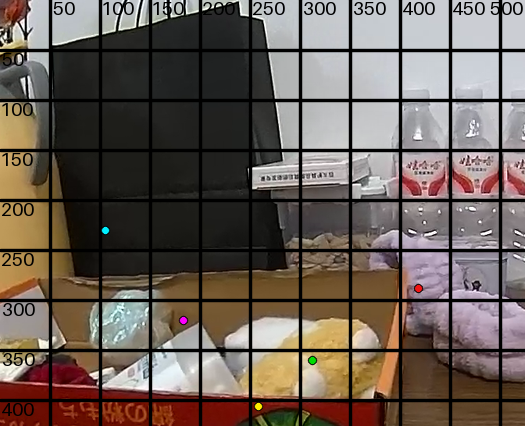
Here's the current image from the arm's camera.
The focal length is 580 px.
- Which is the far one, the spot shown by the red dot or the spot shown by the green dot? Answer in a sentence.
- Out of the spot shown by the red dot and the spot shown by the green dot, the one further from the camera is the spot shown by the red dot.
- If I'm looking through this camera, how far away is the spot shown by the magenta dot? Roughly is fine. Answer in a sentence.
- The distance from the camera to the spot shown by the magenta dot is 48 cm.
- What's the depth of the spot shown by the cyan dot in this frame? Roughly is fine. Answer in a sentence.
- The camera sees the spot shown by the cyan dot at a depth of 68 cm.
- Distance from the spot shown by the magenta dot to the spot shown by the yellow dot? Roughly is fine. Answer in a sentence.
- The estimated distance from the spot shown by the magenta dot to the spot shown by the yellow dot is 27 cm.
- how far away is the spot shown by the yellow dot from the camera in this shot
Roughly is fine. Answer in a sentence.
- The distance from the camera to the spot shown by the yellow dot is 22 cm.
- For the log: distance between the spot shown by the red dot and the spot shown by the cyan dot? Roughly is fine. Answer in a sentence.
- The spot shown by the red dot and the spot shown by the cyan dot are 38 cm apart.
